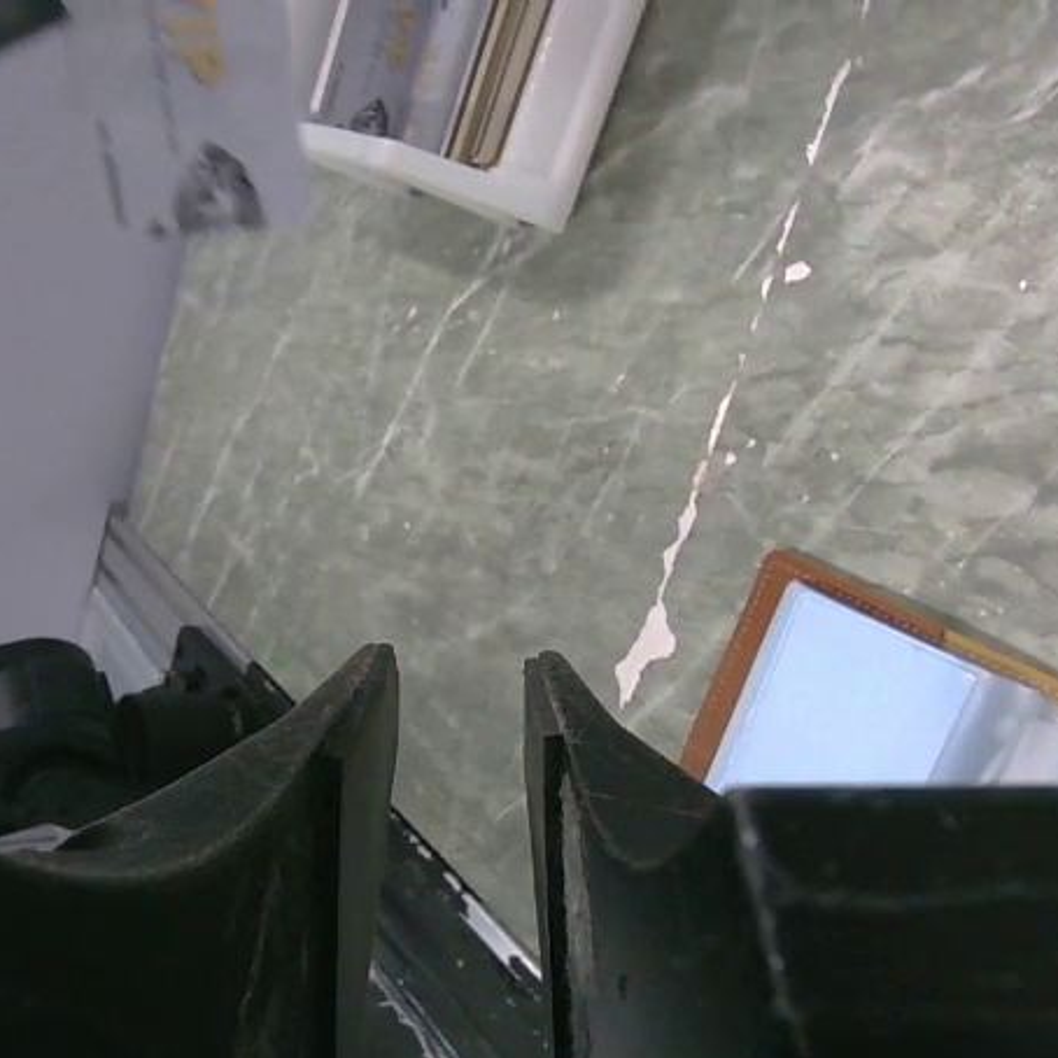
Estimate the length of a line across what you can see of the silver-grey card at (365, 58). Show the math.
True size ≈ 4.0 cm
Opposite edges: (332, 51), (416, 71)
Apparent size = sqrt((416 - 332)^2 + (71 - 51)^2) = 86 px
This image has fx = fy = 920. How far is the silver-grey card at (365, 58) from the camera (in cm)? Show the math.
Distance = focal length * true size / apparent size = 920 * 4.0 / 86 = 42.8 cm
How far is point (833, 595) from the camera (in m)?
0.255
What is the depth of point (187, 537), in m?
0.613
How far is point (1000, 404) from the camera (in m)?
0.232
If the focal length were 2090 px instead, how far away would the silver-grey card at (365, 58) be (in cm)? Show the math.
Distance = focal length * true size / apparent size = 2090 * 4.0 / 86 = 97.2 cm
